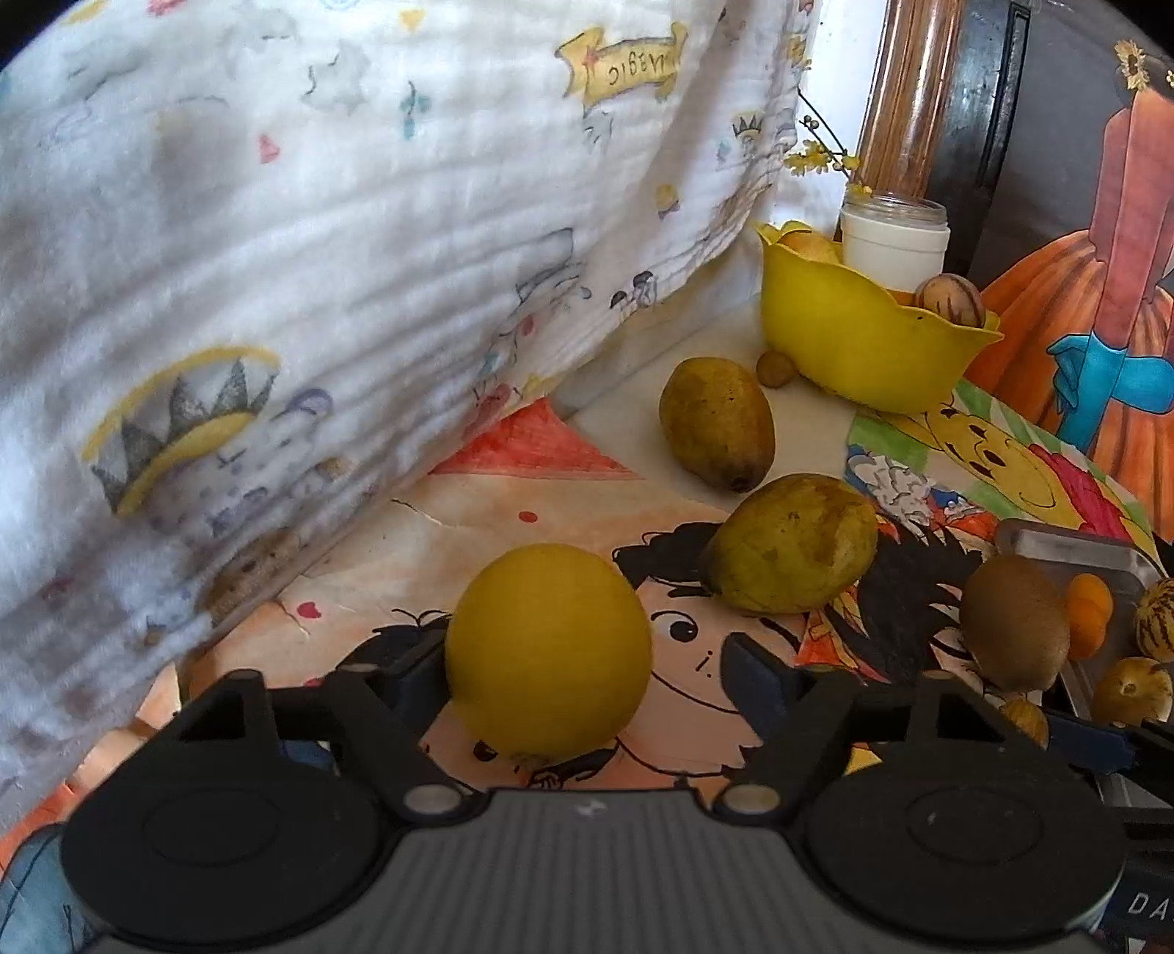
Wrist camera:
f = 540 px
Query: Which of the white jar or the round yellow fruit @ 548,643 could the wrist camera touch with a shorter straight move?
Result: The round yellow fruit
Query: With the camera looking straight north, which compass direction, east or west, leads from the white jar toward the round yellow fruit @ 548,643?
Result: West
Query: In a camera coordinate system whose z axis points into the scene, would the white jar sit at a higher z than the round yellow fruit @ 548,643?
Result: Yes
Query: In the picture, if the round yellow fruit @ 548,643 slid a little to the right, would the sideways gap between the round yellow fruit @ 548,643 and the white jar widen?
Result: No
